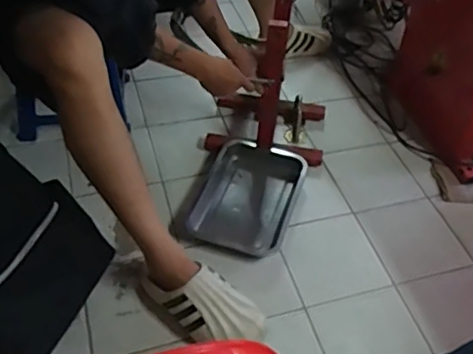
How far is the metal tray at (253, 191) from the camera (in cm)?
134.7
